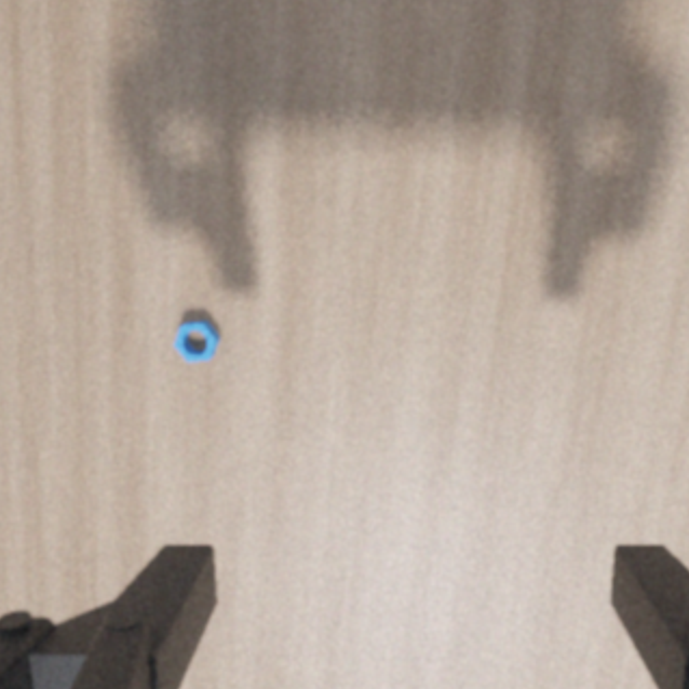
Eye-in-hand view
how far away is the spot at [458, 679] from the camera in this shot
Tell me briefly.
Looks like 20.6 cm.
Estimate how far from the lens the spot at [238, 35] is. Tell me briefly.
Close to 17.6 cm.
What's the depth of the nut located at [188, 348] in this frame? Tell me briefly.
Maybe 19.0 cm.
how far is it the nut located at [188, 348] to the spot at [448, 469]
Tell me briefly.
About 7.7 cm apart.
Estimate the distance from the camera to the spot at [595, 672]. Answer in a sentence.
The spot at [595, 672] sits about 20.1 cm away.
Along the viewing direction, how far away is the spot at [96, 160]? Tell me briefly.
18.5 cm.
